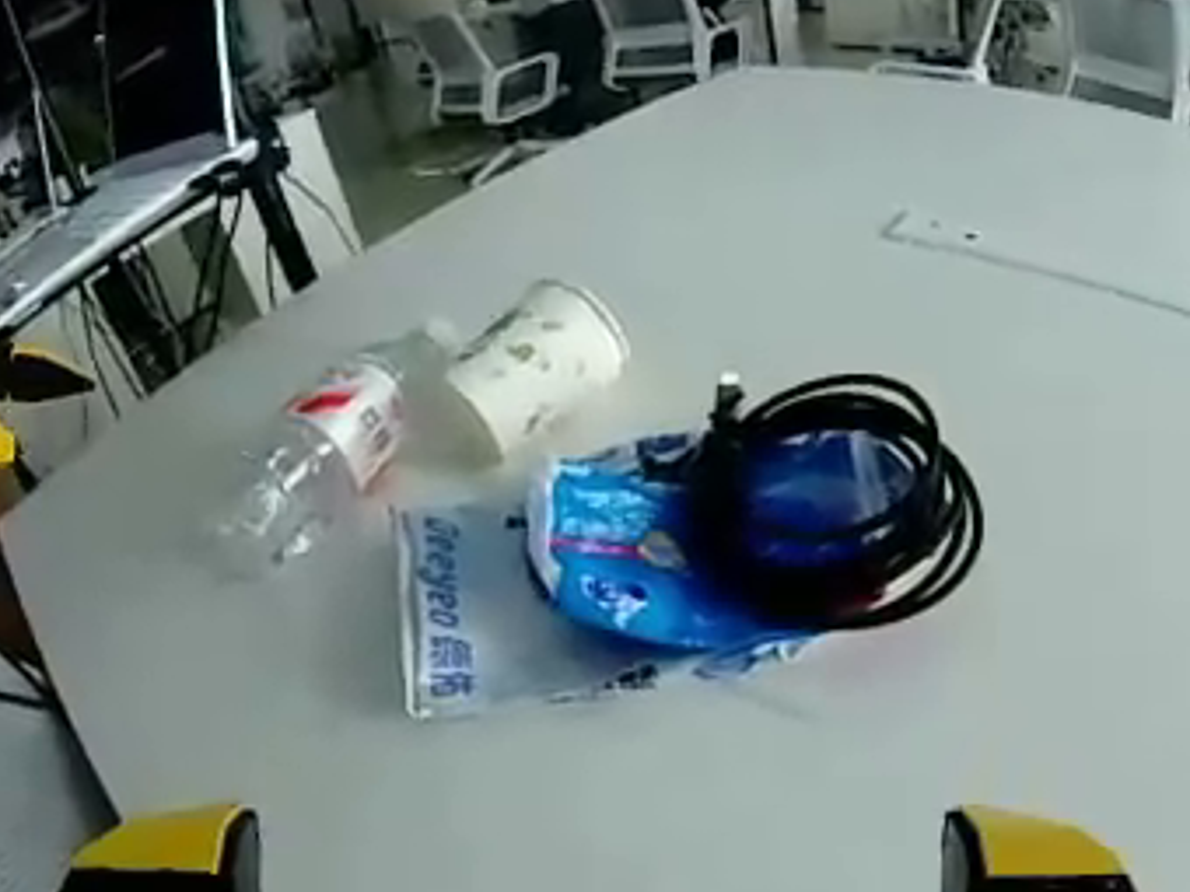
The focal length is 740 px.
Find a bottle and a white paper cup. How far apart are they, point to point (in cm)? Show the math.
Bottle: pixel (341, 432), depth ≈ 33.7 cm
White paper cup: pixel (558, 351), depth ≈ 34.0 cm
Difference across the image ≈ 10.9 cm
Depth difference = 34.0 - 33.7 = 0.3 cm
Straight-line distance = sqrt(difference across the image^2 + depth difference^2) = sqrt(10.9^2 + 0.3^2) = 10.9 cm
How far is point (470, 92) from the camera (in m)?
2.78
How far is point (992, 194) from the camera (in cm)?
50.6
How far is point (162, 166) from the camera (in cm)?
57.4
